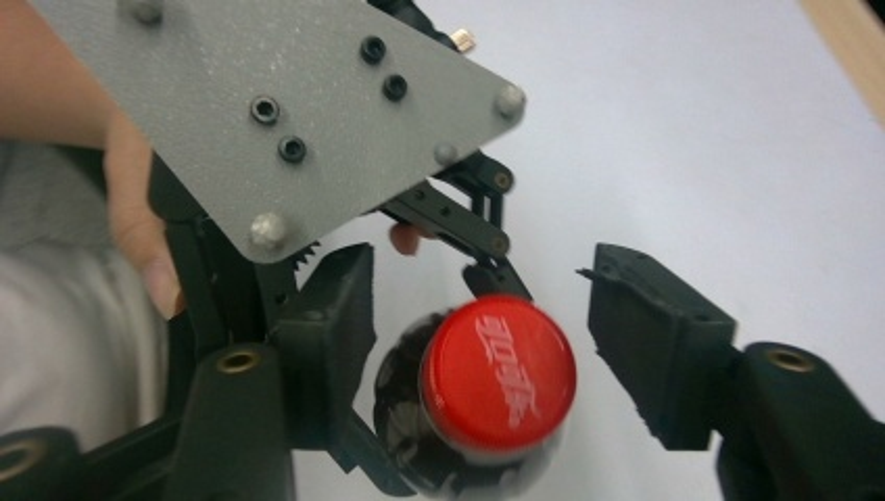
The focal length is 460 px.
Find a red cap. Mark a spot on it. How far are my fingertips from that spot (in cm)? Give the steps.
Where the fingertips would meet: at (477, 276), depth: about 11.2 cm
Red cap: at (501, 374), depth: about 7.9 cm
Ahead = object depth - fingertip depth = 7.9 - 11.2 = -3.3 cm
Right of the fingertips: about 0.2 cm
Down from the fingertips: about 1.5 cm
Distance = sqrt(ahead^2 + right^2 + down^2) = sqrt((-3.3)^2 + 0.2^2 + 1.5^2) = 3.6 cm
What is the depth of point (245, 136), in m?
0.062
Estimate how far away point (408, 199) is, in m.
0.142
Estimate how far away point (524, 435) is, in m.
0.076
